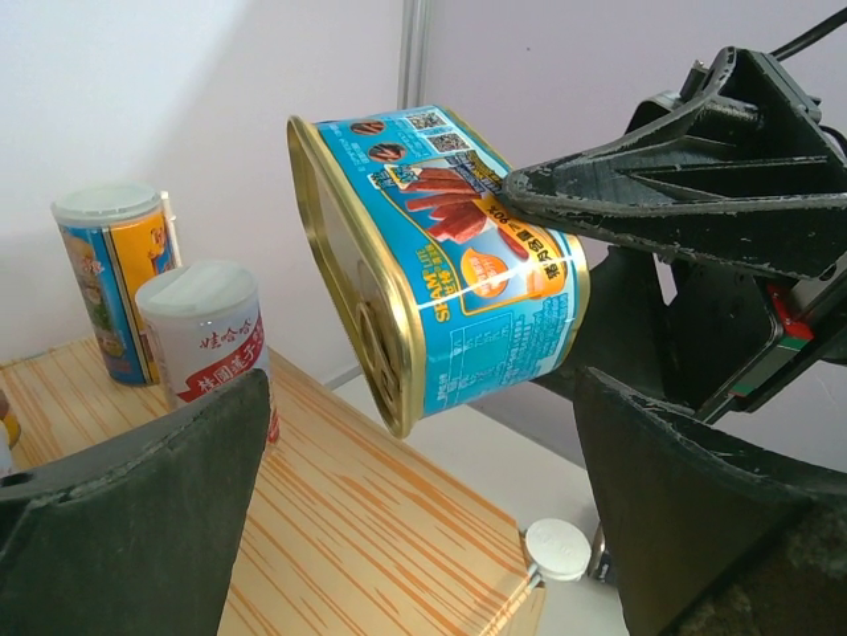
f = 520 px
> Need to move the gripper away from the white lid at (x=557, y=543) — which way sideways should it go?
left
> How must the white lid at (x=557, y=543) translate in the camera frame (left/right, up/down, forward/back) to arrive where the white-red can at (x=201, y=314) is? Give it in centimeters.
19 to the left; 13 up; 1 back
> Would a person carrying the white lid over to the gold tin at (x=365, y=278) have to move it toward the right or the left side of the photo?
left
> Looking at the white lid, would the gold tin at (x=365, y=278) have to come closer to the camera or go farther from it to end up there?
farther
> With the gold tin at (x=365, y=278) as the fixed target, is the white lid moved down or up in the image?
up
